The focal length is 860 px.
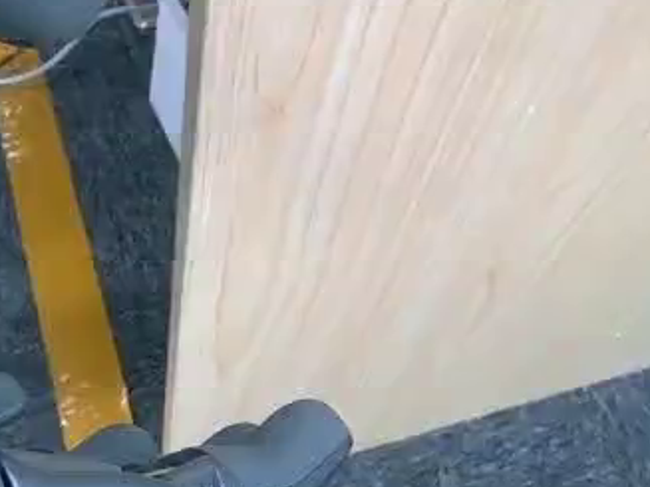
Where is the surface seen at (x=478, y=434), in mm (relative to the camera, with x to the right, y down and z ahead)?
(115, 151, 737)

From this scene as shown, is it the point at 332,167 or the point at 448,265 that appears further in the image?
the point at 448,265

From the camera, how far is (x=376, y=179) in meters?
0.358

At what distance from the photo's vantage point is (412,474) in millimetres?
708

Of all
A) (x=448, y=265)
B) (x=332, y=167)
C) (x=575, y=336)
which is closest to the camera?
(x=332, y=167)

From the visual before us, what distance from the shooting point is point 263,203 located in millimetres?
341

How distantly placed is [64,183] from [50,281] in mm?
106

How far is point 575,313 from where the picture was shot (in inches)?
23.61

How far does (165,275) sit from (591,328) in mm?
342

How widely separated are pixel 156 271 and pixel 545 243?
1.276 feet

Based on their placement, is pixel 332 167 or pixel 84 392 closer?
pixel 332 167

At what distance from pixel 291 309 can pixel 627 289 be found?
25.6 centimetres

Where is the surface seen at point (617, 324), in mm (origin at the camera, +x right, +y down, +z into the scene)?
(193, 55, 656)

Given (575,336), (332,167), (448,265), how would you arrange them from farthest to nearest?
(575,336) > (448,265) > (332,167)

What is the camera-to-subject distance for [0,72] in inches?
32.96

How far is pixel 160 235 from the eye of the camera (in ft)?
2.584

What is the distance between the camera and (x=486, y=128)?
0.357 meters

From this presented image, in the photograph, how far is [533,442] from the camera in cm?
74.5

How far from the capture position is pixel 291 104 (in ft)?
0.961

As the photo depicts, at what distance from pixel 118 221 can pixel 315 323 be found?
377mm

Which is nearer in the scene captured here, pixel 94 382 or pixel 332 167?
pixel 332 167

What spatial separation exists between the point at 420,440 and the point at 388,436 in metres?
0.033

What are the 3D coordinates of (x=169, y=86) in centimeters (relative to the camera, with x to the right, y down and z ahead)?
(-14.9, -15.2, 81.8)
